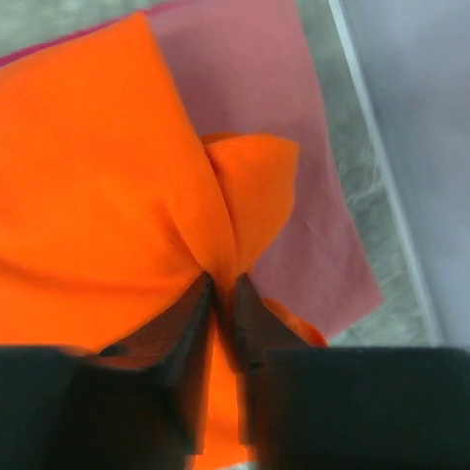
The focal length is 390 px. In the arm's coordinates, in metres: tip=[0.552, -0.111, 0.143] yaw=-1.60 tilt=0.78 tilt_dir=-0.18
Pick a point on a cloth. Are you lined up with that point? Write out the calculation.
Cloth: at (237, 54)
Where the gripper would land, going straight down: (223, 278)
Error right in the image ≈ 0.015 m
Error up in the image ≈ 0.107 m
Image right, in the arm's axes = (cos(yaw), sin(yaw)) = (cos(-1.60), sin(-1.60)) = (-0.029, -1.000)
Image up, in the arm's axes = (-sin(yaw), cos(yaw)) = (1.000, -0.029)
Move = error right · image right + error up · image up = 0.015 · (-0.029, -1.000) + 0.107 · (1.000, -0.029) = (0.107, -0.018) m
New position = tip + move = (0.552, -0.111) + (0.107, -0.018) = (0.659, -0.129) m
Distance to move = √(0.107² + (-0.018)²) = 0.109 m
Lined up (within 0.02 m)? 0.109 ≥ 0.02, so no
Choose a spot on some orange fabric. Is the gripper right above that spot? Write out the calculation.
Orange fabric: at (74, 210)
Where the gripper would land, going straight down: (223, 278)
Error right in the image ≈ -0.062 m
Error up in the image ≈ 0.026 m
Image right, in the arm's axes = (cos(yaw), sin(yaw)) = (cos(-1.60), sin(-1.60)) = (-0.029, -1.000)
Image up, in the arm's axes = (-sin(yaw), cos(yaw)) = (1.000, -0.029)
Move = error right · image right + error up · image up = -0.062 · (-0.029, -1.000) + 0.026 · (1.000, -0.029) = (0.028, 0.061) m
New position = tip + move = (0.552, -0.111) + (0.028, 0.061) = (0.580, -0.050) m
Distance to move = √(0.028² + 0.061²) = 0.067 m
Lined up (within 0.02 m)? 0.067 ≥ 0.02, so no
